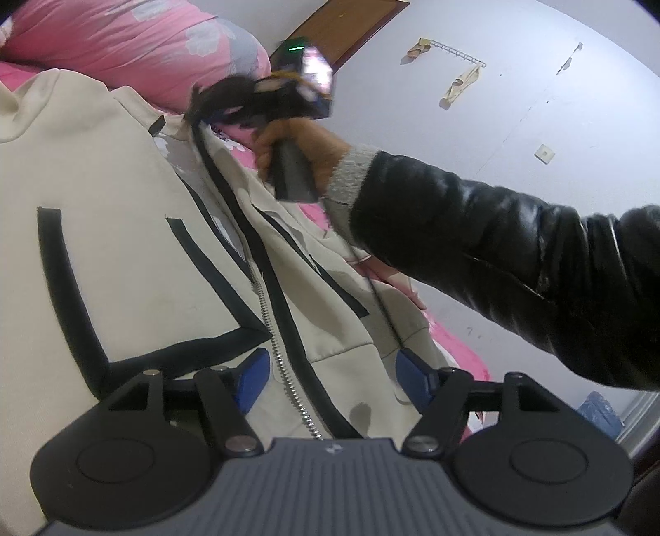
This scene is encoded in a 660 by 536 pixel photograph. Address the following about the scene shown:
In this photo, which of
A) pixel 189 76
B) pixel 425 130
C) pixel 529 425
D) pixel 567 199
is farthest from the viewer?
pixel 425 130

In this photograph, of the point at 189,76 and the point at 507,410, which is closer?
the point at 507,410

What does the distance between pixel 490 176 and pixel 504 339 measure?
0.753 meters

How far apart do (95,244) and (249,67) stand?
2.364ft

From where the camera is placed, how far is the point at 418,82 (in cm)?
147.6

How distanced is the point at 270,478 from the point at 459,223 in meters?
0.238

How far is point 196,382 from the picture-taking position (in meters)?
0.089

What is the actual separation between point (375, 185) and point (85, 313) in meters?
0.233

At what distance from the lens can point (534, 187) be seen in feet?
3.748

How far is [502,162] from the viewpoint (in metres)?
1.221

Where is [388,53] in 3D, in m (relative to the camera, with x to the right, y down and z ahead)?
(0.389, -1.524, 1.609)

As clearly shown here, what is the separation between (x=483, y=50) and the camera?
4.238 feet

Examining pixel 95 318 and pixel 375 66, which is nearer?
pixel 95 318

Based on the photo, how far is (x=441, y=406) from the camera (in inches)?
2.98

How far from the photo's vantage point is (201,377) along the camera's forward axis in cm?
9.2

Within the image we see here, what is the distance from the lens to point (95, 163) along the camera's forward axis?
6.94 inches

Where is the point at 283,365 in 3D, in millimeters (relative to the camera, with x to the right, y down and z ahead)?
(-27, 48, 168)
